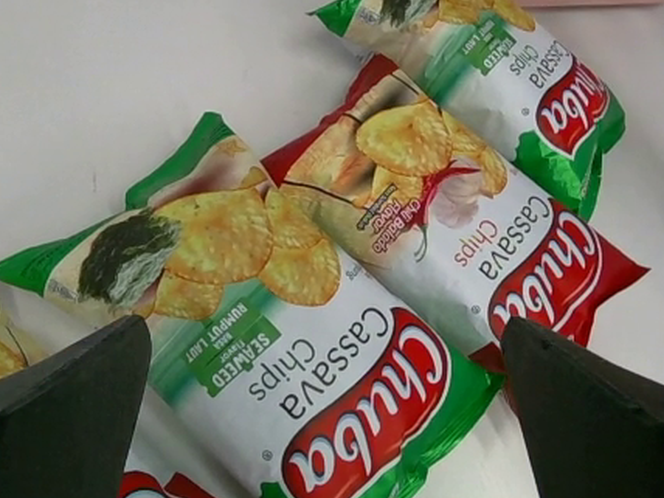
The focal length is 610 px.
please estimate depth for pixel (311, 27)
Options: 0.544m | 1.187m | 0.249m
0.544m
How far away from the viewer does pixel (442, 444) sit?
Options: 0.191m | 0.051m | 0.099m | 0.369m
0.369m
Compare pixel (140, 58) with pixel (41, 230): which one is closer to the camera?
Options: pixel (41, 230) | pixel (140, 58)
pixel (41, 230)
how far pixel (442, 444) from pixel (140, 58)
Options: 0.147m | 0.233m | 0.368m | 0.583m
0.368m
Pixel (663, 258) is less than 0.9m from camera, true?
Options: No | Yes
Yes
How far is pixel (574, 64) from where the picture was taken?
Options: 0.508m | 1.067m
0.508m
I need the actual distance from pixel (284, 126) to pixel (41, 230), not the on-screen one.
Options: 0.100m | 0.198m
0.198m
